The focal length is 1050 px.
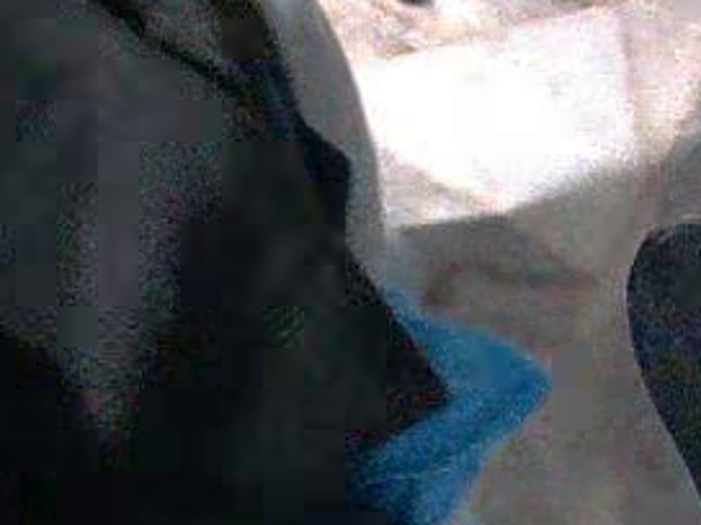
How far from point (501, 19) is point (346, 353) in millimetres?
786

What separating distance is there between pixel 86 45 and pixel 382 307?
0.227ft

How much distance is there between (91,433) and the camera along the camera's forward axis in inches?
5.54

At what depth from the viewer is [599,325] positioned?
813mm

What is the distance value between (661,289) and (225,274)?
7.2 centimetres

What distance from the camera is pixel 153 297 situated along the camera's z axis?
150mm

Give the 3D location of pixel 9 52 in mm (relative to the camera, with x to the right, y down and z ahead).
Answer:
(-61, -37, 178)

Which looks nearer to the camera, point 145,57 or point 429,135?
point 145,57

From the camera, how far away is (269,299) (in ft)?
0.522

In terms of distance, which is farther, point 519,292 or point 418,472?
point 519,292

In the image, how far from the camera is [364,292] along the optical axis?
16.8cm

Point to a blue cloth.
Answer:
(444, 428)

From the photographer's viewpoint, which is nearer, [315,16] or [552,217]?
[315,16]

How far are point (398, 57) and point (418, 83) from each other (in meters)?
0.033

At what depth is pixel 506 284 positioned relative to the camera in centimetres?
83.6

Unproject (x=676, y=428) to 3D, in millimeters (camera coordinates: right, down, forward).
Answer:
(29, 15, 100)

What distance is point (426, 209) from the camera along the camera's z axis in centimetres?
86.6

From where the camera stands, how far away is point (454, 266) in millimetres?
849
